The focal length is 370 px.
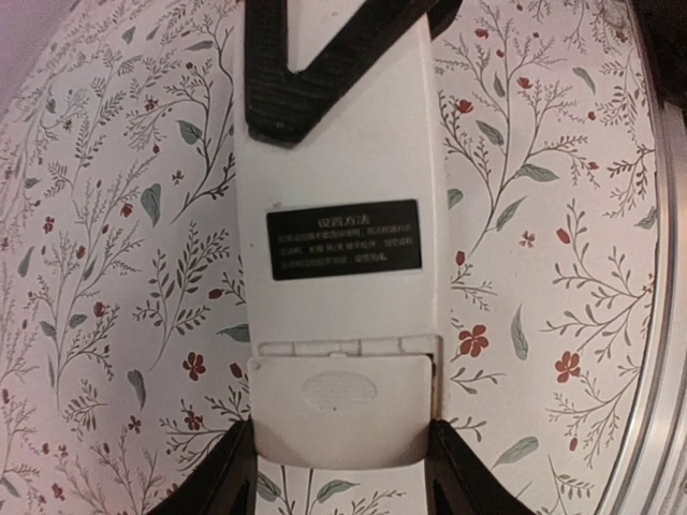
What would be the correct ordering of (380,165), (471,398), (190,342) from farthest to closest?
(190,342) → (471,398) → (380,165)

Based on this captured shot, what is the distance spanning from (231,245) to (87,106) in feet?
0.776

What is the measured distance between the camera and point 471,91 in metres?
0.230

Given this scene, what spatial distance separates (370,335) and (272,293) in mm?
27

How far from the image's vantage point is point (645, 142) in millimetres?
204

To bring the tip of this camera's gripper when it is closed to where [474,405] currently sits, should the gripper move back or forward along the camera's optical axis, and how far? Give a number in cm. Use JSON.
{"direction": "forward", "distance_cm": 9.2}

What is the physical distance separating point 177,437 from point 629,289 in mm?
307

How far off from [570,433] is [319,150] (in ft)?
0.696

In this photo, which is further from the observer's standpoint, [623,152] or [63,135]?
[63,135]

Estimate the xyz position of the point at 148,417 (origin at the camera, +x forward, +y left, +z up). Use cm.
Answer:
(20.6, 12.9, -11.1)

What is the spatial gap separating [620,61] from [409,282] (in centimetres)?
31.5

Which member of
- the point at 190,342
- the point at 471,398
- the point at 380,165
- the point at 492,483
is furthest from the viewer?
the point at 190,342

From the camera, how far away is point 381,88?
83 mm

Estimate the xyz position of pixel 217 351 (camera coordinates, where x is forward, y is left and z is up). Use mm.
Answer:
(211, 75, -61)

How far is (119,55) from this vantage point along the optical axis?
0.296 metres

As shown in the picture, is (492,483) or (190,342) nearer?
(492,483)

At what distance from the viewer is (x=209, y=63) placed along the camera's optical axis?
10.59 inches

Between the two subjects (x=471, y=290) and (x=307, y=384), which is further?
(x=471, y=290)

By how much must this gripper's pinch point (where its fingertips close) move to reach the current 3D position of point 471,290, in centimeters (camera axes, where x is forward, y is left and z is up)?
(10.7, -7.5, 3.1)

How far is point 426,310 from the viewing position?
0.088 metres

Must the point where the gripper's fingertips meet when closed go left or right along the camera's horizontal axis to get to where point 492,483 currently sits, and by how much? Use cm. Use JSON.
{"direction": "right", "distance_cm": 3.1}

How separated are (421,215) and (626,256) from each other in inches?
7.75

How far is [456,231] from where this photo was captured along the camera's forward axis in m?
0.209

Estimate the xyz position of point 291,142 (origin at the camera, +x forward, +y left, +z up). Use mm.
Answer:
(83, 12, 26)

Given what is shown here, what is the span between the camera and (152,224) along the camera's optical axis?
23.8 cm

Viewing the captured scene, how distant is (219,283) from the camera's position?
22.1cm

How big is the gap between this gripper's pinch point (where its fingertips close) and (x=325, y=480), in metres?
0.122
